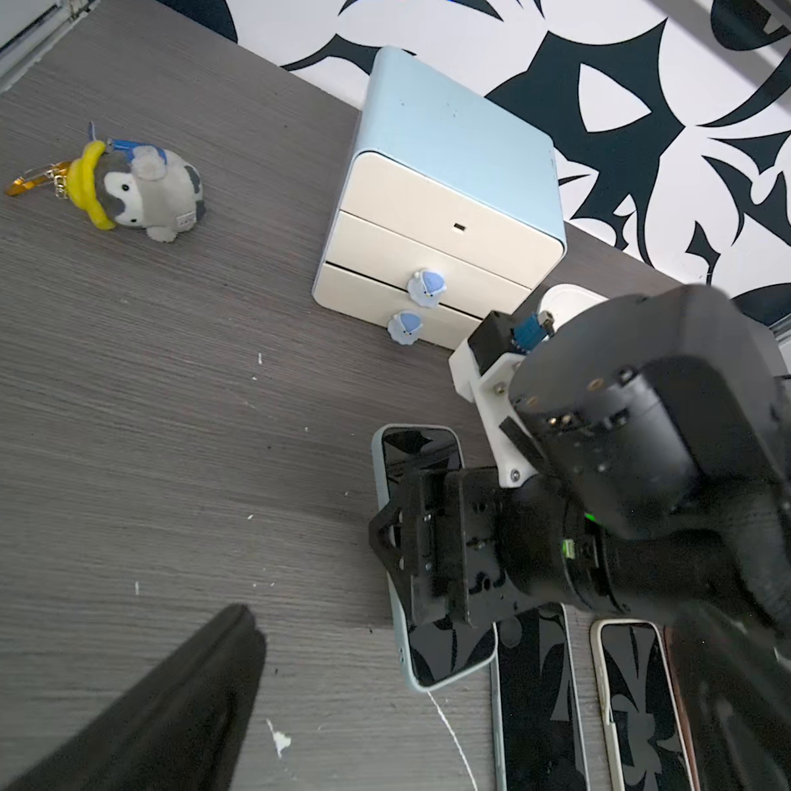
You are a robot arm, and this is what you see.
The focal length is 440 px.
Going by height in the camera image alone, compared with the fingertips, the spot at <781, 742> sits lower.
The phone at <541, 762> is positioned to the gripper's right.
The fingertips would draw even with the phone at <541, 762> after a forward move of 0.105 meters.
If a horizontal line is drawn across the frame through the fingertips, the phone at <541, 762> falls below it.
